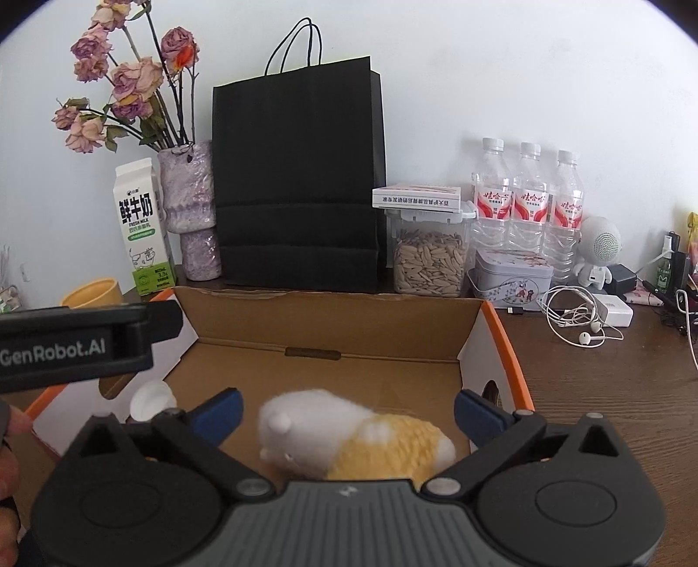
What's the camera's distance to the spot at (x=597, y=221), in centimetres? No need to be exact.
38 centimetres.
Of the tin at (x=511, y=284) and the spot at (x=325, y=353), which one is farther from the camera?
The tin at (x=511, y=284).
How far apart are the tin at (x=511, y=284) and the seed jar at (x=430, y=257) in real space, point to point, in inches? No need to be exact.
4 inches.
